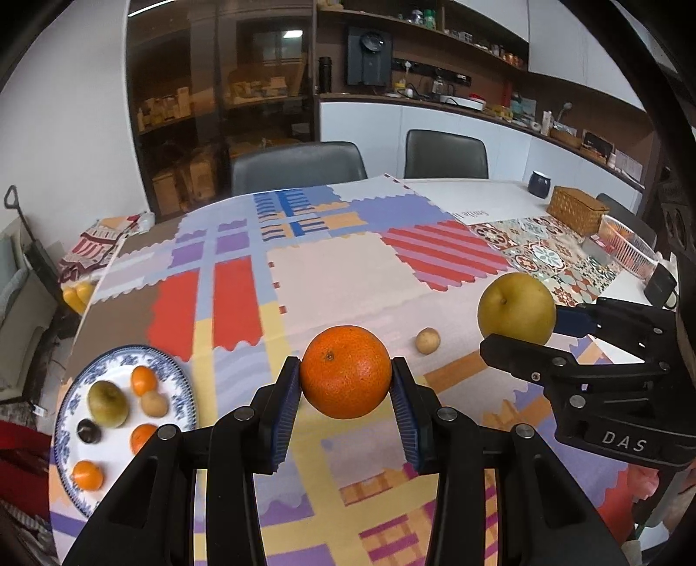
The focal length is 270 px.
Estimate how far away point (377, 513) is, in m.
0.152
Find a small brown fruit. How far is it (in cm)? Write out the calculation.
Pixel: (427, 341)
Edge pixels: (417, 351), (437, 331)
Size in the image = √((437 − 417)² + (351 − 331)²) = 28 px
Real size ≈ 2.8 cm
Depth = focal length × real size / size in the image = 270 × 2.8 / 28 = 27.0 cm
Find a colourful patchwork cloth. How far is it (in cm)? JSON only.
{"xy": [339, 270], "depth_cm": 37.3}
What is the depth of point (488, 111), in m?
1.341
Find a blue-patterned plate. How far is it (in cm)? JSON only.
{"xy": [179, 378], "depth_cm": 22.1}
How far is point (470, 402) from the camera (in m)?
0.223
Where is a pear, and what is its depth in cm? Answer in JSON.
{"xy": [516, 309], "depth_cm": 12.7}
